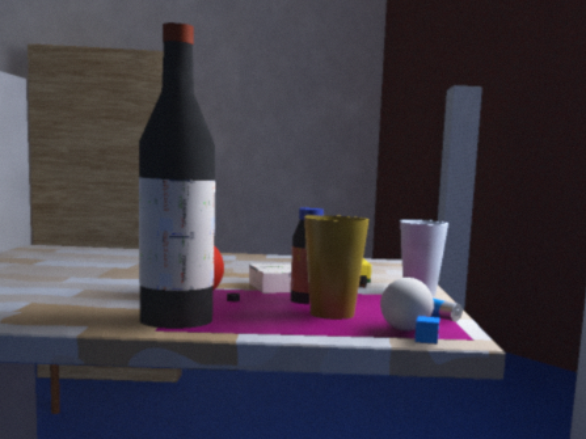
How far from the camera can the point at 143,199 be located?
2.229 feet

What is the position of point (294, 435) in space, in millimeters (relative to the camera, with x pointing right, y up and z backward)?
(4, -721, -2161)

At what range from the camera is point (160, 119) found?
26.45 inches

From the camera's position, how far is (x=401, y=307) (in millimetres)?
671

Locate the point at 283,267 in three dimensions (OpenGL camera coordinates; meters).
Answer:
(-0.012, -0.068, -0.921)

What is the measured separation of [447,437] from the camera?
2171 millimetres

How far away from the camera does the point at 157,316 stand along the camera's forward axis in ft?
2.224

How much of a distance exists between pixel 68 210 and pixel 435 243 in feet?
6.706

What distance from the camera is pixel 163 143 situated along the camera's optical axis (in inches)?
26.08

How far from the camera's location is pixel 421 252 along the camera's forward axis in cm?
88.0

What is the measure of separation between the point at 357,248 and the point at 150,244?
0.222 m

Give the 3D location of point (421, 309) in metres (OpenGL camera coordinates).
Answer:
(0.133, -0.093, -0.672)

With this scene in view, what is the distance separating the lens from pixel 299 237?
815 millimetres

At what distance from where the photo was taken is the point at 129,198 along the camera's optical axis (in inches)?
103.13
